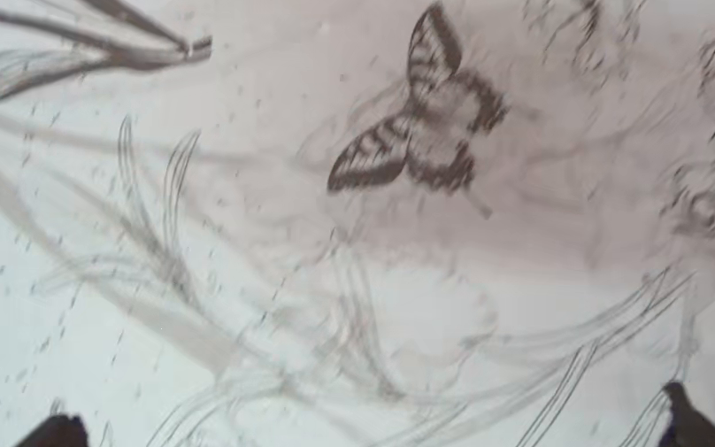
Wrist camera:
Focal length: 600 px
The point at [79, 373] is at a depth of 0.24 m.
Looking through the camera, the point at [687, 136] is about 0.25 m away.
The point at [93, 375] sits 0.24 m from the camera.
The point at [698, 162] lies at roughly 0.24 m from the camera.
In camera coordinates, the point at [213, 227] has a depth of 0.25 m.
